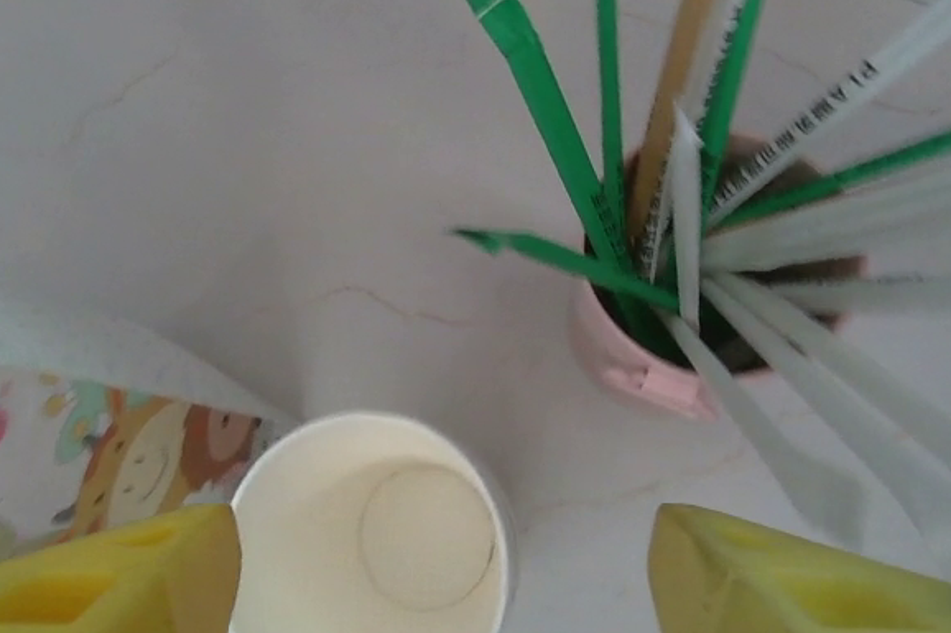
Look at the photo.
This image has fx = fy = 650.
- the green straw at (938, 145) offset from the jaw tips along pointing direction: 4.5 inches.
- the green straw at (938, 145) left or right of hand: Right.
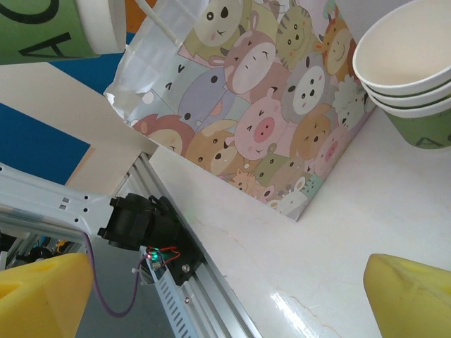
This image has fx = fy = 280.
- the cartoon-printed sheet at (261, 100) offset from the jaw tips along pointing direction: 7.1 inches.
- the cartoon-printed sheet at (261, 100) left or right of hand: Right.
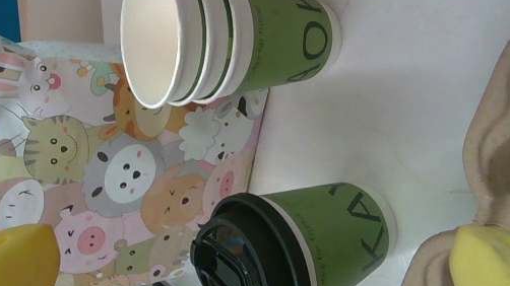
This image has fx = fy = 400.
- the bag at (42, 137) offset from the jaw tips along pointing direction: 5.9 inches.
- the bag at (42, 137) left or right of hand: Left.
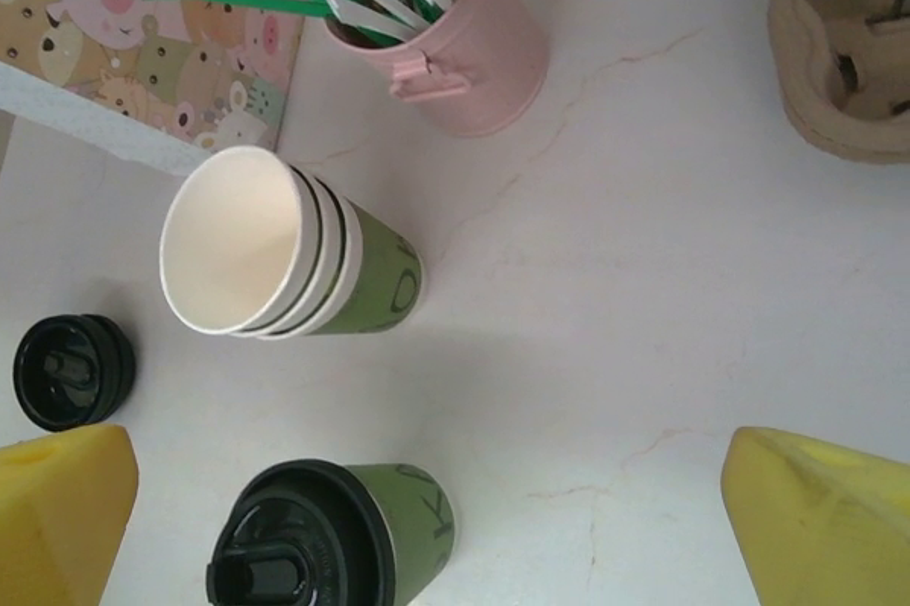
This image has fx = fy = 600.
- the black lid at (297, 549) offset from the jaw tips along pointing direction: 3.6 inches.
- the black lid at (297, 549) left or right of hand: Left.
